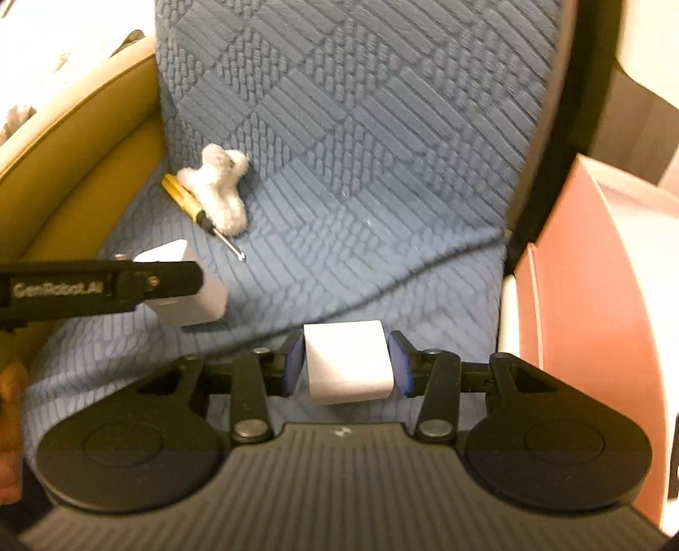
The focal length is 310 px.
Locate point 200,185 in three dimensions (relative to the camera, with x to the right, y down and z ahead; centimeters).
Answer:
(-14.0, -7.0, 26.7)

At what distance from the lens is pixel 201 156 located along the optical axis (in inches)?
11.37

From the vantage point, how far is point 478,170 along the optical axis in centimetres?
21.6

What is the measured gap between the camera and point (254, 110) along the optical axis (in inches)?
9.53

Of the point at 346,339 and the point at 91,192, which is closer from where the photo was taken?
the point at 346,339

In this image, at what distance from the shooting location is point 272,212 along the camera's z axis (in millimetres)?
276

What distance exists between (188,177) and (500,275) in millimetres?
308

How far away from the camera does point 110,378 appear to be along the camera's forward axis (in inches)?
6.51

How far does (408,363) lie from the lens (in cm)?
9.8

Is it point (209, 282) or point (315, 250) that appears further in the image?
point (315, 250)

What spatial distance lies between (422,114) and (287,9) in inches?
5.23

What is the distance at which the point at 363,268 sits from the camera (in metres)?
0.236

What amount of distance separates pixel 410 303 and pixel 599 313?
0.439 ft

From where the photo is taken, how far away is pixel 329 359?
0.124 metres

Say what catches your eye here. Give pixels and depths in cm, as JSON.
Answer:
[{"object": "screwdriver", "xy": [183, 198], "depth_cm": 27.8}, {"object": "pink box", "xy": [594, 296], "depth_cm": 11.2}]

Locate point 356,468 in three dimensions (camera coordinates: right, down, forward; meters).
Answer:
(0.002, 0.037, 0.045)

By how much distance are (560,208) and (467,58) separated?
0.381 feet

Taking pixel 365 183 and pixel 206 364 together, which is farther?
pixel 365 183
